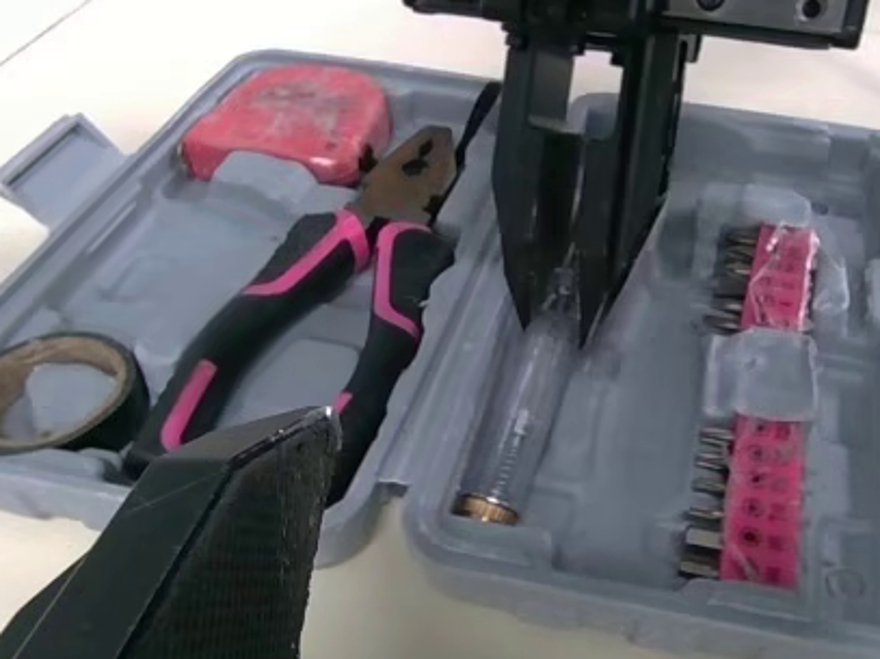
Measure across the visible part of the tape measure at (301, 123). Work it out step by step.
Real size: about 6.4 cm
Edges: (199, 119), (391, 128)
Size in the image = sqrt((391 - 199)^2 + (128 - 119)^2) = 192 px
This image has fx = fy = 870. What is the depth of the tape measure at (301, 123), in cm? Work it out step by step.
Depth = focal length * real size / size in the image = 870 * 6.4 / 192 = 29.0 cm
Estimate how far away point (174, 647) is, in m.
0.063
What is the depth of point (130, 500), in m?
0.071
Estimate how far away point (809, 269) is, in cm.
24.7
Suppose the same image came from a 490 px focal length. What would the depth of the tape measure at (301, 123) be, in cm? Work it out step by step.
Depth = focal length * real size / size in the image = 490 * 6.4 / 192 = 16.3 cm
